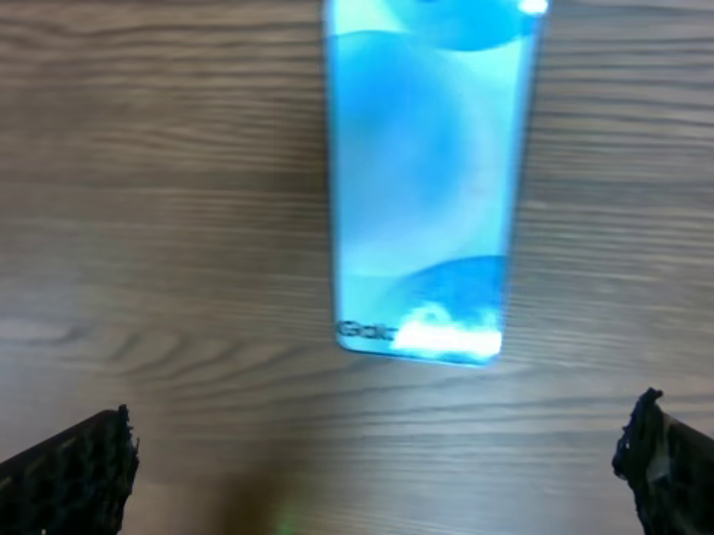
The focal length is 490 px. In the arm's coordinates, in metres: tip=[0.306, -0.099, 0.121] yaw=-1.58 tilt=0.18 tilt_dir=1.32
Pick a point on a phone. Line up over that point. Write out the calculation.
Phone: at (430, 58)
Where the gripper would land: (412, 236)
Gap right in the picture ≈ 0.003 m
Gap up in the picture ≈ 0.069 m
Picture right, in the arm's axes = (cos(yaw), sin(yaw)) = (cos(-1.58), sin(-1.58)) = (-0.009, -1.000)
Picture up, in the arm's axes = (-sin(yaw), cos(yaw)) = (1.000, -0.009)
Move = gap right · picture right + gap up · picture up = 0.003 · (-0.009, -1.000) + 0.069 · (1.000, -0.009) = (0.069, -0.004) m
Target = tip + move = (0.306, -0.099) + (0.069, -0.004) = (0.375, -0.103) m
Distance to move = √(0.069² + (-0.004)²) = 0.069 m
Lined up before the move (within 0.02 m)? 0.069 ≥ 0.02, so no
